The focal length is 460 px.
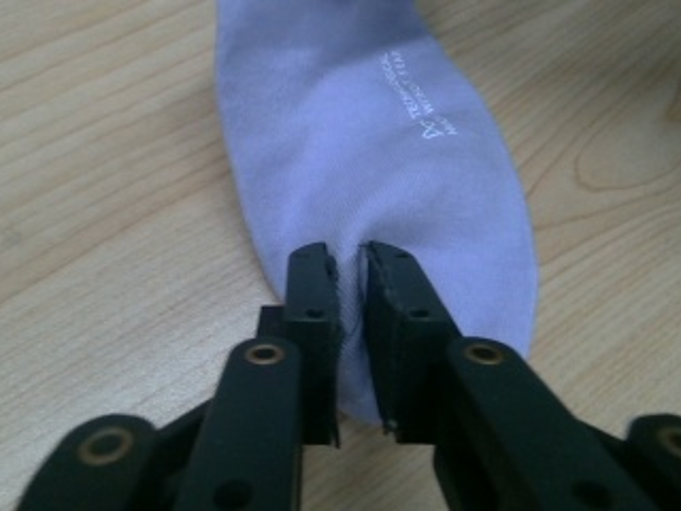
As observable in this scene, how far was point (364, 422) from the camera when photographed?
0.100m

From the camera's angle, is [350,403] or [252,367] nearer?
[252,367]

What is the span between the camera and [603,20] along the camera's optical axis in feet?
0.554

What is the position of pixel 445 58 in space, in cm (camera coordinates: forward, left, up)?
(14.3, -3.1, 6.0)

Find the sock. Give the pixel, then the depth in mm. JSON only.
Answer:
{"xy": [360, 137], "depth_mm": 115}

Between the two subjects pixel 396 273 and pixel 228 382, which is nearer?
pixel 228 382

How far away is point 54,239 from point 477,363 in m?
0.109

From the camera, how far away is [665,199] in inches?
5.62

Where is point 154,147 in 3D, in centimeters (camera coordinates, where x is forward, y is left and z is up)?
(13.0, 5.4, 3.1)

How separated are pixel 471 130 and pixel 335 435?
0.267ft

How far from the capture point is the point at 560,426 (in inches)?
2.26

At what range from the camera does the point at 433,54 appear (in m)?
0.141

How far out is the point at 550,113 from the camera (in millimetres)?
150

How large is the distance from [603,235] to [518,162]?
31 mm

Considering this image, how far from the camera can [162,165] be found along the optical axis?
12.9 cm

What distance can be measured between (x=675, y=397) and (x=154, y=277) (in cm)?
13.4

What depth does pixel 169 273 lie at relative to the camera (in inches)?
4.60

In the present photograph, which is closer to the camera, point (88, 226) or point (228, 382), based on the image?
point (228, 382)
